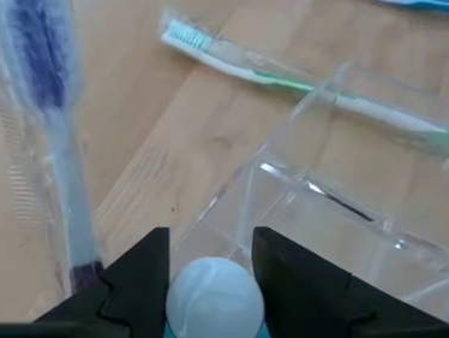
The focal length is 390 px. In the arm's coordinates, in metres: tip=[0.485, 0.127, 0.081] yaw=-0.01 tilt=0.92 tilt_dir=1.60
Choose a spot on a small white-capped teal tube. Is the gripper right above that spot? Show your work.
Small white-capped teal tube: at (217, 304)
Going straight down, the gripper lands at: (203, 310)
Error right in the picture ≈ 0.000 m
Error up in the picture ≈ -0.022 m
Picture right, in the arm's axes = (cos(yaw), sin(yaw)) = (cos(-0.01), sin(-0.01)) = (1.000, -0.010)
Picture up, in the arm's axes = (-sin(yaw), cos(yaw)) = (0.010, 1.000)
Move = error right · picture right + error up · picture up = 0.000 · (1.000, -0.010) + (-0.022) · (0.010, 1.000) = (0.000, -0.022) m
New position = tip + move = (0.485, 0.127) + (0.000, -0.022) = (0.485, 0.105) m
Length of the move = √(0.000² + (-0.022)²) = 0.022 m
Lined up (within 0.02 m)? 0.022 ≥ 0.02, so no
